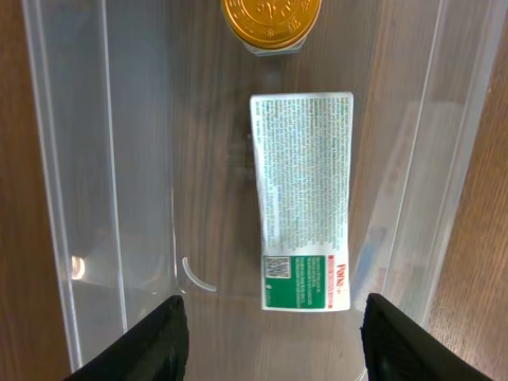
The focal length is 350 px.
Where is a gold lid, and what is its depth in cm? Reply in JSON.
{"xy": [271, 22], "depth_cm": 13.3}
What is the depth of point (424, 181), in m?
0.208
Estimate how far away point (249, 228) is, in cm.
22.2
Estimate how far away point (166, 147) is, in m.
0.209
